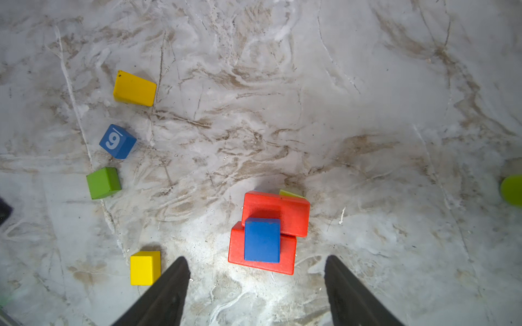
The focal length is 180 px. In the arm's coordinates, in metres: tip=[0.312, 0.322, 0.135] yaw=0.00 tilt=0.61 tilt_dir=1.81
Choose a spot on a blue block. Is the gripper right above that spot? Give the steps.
Blue block: pixel (262, 240)
Going straight down, the gripper lands at: (266, 236)
Offset right in the image ≈ -0.003 m
Offset up in the image ≈ -0.003 m
Image right, in the arm's axes = (cos(yaw), sin(yaw)) = (cos(0.00), sin(0.00)) = (1.000, 0.000)
Image up, in the arm's axes = (-sin(yaw), cos(yaw)) = (0.000, 1.000)
Move = offset right × image right + offset up × image up = -0.003 × (1.000, 0.000) + (-0.003) × (0.000, 1.000) = (-0.003, -0.003) m
Target = tip + move = (0.312, 0.322) + (-0.003, -0.003) = (0.309, 0.319) m
Length of the move = √((-0.003)² + (-0.003)²) = 0.004 m
Lined up (within 0.02 m)? 0.004 < 0.02, so yes
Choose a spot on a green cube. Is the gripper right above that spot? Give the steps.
Green cube: pixel (103, 182)
Going straight down, the gripper lands at: (266, 236)
Offset right in the image ≈ -0.204 m
Offset up in the image ≈ 0.043 m
Image right, in the arm's axes = (cos(yaw), sin(yaw)) = (cos(0.00), sin(0.00)) = (1.000, 0.000)
Image up, in the arm's axes = (-sin(yaw), cos(yaw)) = (0.000, 1.000)
Move = offset right × image right + offset up × image up = -0.204 × (1.000, 0.000) + 0.043 × (0.000, 1.000) = (-0.204, 0.043) m
Target = tip + move = (0.312, 0.322) + (-0.204, 0.043) = (0.108, 0.365) m
Length of the move = √((-0.204)² + 0.043²) = 0.208 m
Lined up (within 0.02 m)? 0.208 ≥ 0.02, so no
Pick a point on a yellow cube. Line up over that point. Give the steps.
Yellow cube: pixel (145, 268)
Going straight down, the gripper lands at: (266, 236)
Offset right in the image ≈ -0.145 m
Offset up in the image ≈ -0.049 m
Image right, in the arm's axes = (cos(yaw), sin(yaw)) = (cos(0.00), sin(0.00)) = (1.000, 0.000)
Image up, in the arm's axes = (-sin(yaw), cos(yaw)) = (0.000, 1.000)
Move = offset right × image right + offset up × image up = -0.145 × (1.000, 0.000) + (-0.049) × (0.000, 1.000) = (-0.145, -0.049) m
Target = tip + move = (0.312, 0.322) + (-0.145, -0.049) = (0.167, 0.273) m
Length of the move = √((-0.145)² + (-0.049)²) = 0.153 m
Already lined up (within 0.02 m)? 0.153 ≥ 0.02, so no
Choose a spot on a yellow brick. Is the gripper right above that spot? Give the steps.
Yellow brick: pixel (134, 88)
Going straight down, the gripper lands at: (266, 236)
Offset right in the image ≈ -0.165 m
Offset up in the image ≈ 0.151 m
Image right, in the arm's axes = (cos(yaw), sin(yaw)) = (cos(0.00), sin(0.00)) = (1.000, 0.000)
Image up, in the arm's axes = (-sin(yaw), cos(yaw)) = (0.000, 1.000)
Move = offset right × image right + offset up × image up = -0.165 × (1.000, 0.000) + 0.151 × (0.000, 1.000) = (-0.165, 0.151) m
Target = tip + move = (0.312, 0.322) + (-0.165, 0.151) = (0.147, 0.473) m
Length of the move = √((-0.165)² + 0.151²) = 0.224 m
Lined up (within 0.02 m)? 0.224 ≥ 0.02, so no
